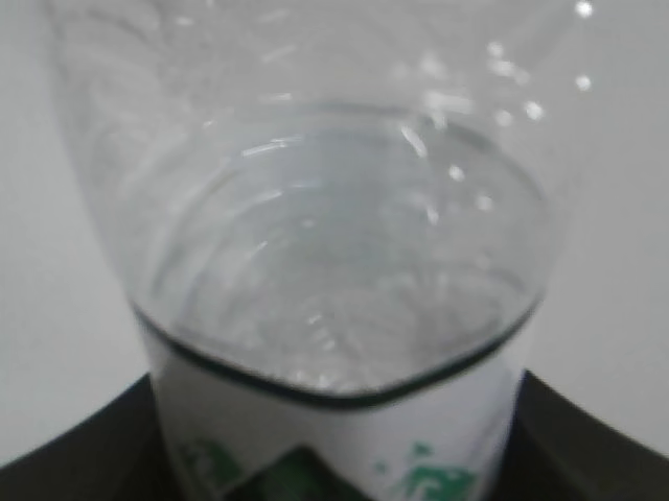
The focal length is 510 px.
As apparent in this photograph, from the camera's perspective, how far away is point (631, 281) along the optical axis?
387 millimetres

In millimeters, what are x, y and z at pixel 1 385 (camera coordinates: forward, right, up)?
(384, -249, -115)

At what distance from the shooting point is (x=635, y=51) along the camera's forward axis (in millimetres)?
412

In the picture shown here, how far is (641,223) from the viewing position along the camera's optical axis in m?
0.39

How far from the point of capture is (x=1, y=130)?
47.5 centimetres

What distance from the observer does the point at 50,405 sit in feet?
1.32

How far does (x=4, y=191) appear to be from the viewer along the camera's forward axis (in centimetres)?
45.3

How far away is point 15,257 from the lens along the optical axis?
17.12 inches

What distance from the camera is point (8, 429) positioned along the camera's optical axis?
37.4 centimetres

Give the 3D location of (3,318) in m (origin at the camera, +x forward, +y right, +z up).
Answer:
(0.407, -0.262, -0.069)

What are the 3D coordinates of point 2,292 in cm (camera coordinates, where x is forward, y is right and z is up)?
(41.4, -26.8, -4.9)

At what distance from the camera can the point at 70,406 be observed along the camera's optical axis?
41.4 centimetres
